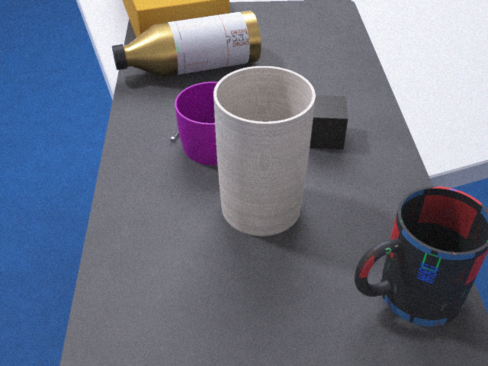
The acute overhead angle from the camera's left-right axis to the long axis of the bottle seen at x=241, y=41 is 18 degrees.
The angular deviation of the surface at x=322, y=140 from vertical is 0 degrees.
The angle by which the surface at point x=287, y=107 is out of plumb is 1 degree.
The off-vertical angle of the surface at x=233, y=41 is 25 degrees.
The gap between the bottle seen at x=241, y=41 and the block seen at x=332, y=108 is 13 centimeters.
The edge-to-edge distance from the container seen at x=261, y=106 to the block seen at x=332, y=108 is 6 centimeters.
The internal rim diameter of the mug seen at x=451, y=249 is 7 centimeters.
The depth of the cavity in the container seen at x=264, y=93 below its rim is 13 centimeters.
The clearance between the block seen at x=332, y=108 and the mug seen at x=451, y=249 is 16 centimeters.
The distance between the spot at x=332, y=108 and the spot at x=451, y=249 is 20 centimeters.
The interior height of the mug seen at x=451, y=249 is 9 centimeters.
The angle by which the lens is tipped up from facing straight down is 47 degrees.
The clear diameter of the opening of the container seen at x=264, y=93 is 8 centimeters.
